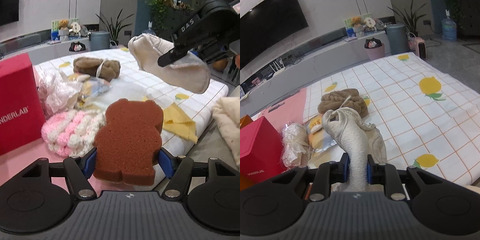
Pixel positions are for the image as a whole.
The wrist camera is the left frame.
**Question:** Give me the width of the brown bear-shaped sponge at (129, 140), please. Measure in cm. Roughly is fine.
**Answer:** 6 centimetres

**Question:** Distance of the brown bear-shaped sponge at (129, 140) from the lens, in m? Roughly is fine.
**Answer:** 0.13 metres

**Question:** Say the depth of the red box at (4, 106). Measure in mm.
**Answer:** 143 millimetres

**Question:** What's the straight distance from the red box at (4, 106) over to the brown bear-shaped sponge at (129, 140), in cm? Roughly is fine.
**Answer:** 17 centimetres

